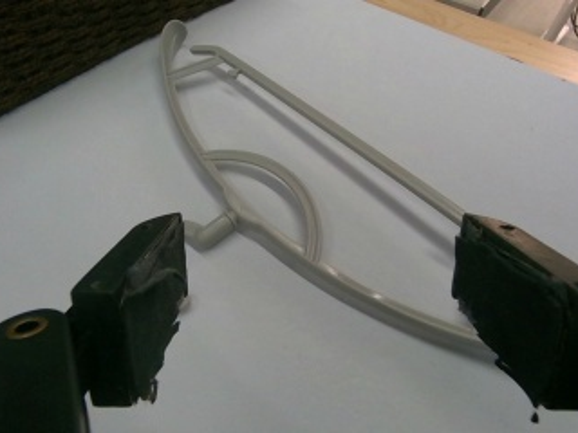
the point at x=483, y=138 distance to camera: 0.33 metres.
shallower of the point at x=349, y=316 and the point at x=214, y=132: The point at x=349, y=316.
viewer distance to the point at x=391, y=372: 0.22 metres.
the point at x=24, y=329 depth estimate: 0.06 metres.
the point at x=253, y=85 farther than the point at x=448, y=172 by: 0.05 metres.
